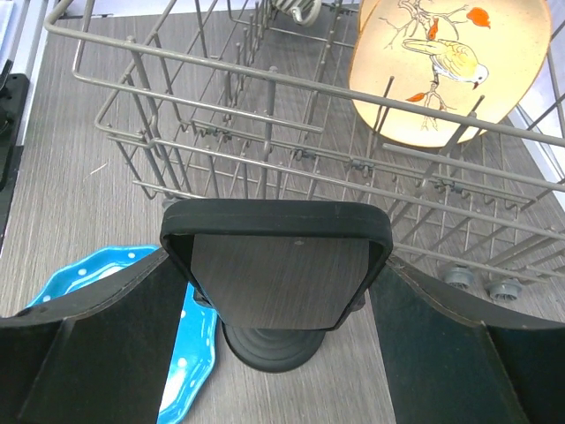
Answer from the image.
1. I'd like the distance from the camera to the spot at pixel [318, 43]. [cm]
~56.2 cm
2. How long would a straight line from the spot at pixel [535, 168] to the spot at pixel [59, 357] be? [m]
~0.572 m
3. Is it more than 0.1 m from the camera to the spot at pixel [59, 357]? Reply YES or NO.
NO
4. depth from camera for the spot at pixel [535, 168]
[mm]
~473 mm
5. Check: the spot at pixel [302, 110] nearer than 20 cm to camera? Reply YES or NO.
NO
